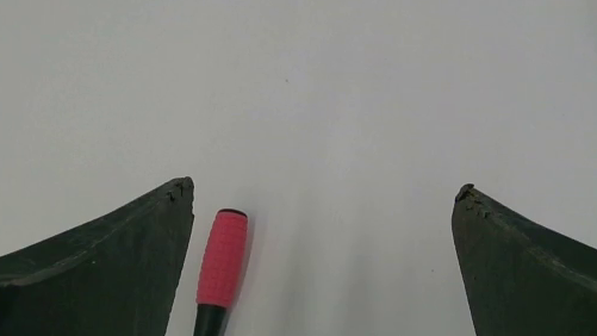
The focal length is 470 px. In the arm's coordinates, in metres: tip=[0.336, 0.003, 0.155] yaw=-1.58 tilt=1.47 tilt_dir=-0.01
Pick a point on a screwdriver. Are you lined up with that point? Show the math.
Screwdriver: at (221, 259)
Where the gripper would land if lowered straight down: (335, 307)
Gap right in the image ≈ -0.064 m
Gap up in the image ≈ 0.022 m
Image right, in the arm's axes = (cos(yaw), sin(yaw)) = (cos(-1.58), sin(-1.58)) = (-0.009, -1.000)
Image up, in the arm's axes = (-sin(yaw), cos(yaw)) = (1.000, -0.009)
Move = gap right · image right + gap up · image up = -0.064 · (-0.009, -1.000) + 0.022 · (1.000, -0.009) = (0.023, 0.064) m
Goal = tip + move = (0.336, 0.003) + (0.023, 0.064) = (0.359, 0.067) m
Length of the move = √(0.023² + 0.064²) = 0.068 m
Lined up (within 0.02 m)? 0.068 ≥ 0.02, so no
